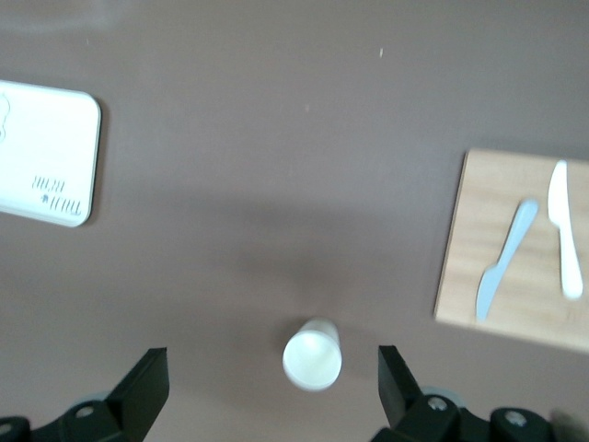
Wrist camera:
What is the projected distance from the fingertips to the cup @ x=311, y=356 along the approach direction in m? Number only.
0.294
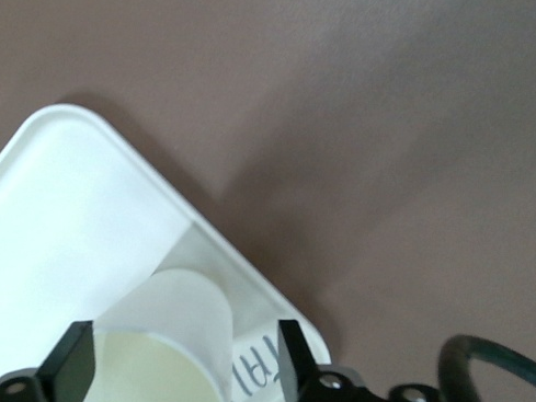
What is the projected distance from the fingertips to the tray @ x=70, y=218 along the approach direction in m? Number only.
0.084
